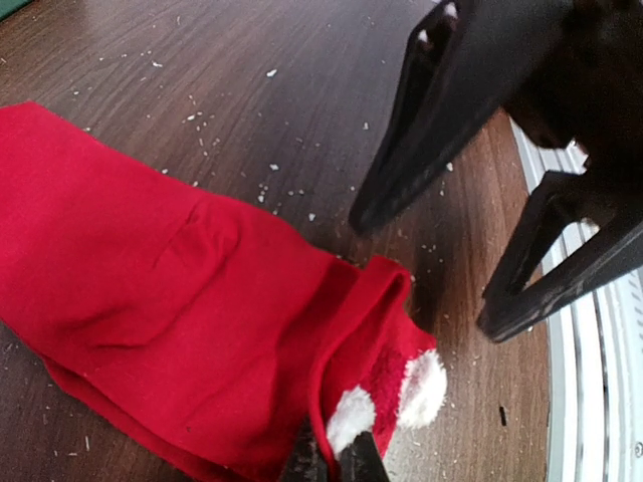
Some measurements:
**The red sock near (175, 306) is on the left or the right of the end effector?**
Left.

